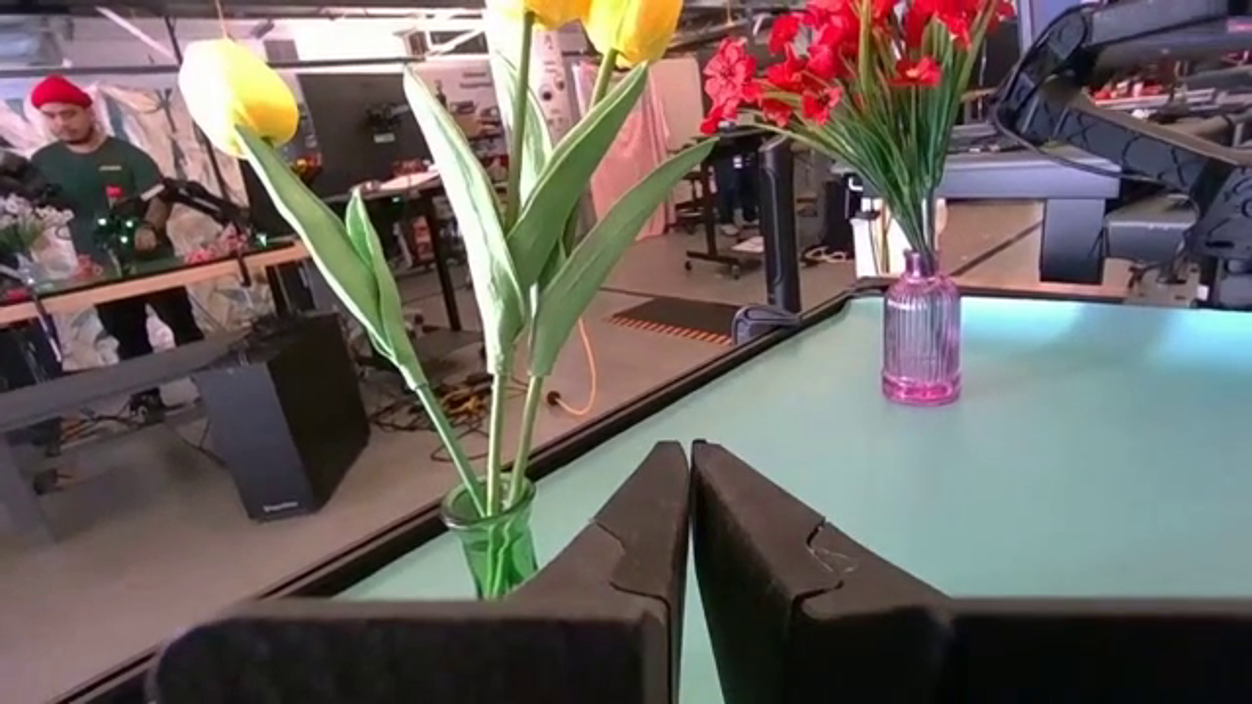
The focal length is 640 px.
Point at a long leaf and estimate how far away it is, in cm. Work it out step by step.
Position in the image: (580, 276)
Edge pixels: (530, 355), (673, 157)
Span in pixels = √((673 − 530)² + (355 − 157)²) = 244 px
Actual span ≈ 8.7 cm
Distance from the camera = focal length × actual span / span in pixels = 640 × 8.7 / 244 = 22.8 cm
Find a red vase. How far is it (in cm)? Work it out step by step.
Position in the image: (924, 296)
Edge pixels: (921, 255), (921, 405)
Span in pixels = 405 − 255 = 150 px
Actual span ≈ 12.6 cm
Distance from the camera = focal length × actual span / span in pixels = 640 × 12.6 / 150 = 53.8 cm
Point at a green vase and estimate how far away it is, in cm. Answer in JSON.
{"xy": [497, 540], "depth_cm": 23.1}
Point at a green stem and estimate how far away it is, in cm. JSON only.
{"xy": [511, 214], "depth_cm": 21.6}
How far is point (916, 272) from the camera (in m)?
0.520
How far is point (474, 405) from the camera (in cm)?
288.3
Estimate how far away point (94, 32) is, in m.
3.573
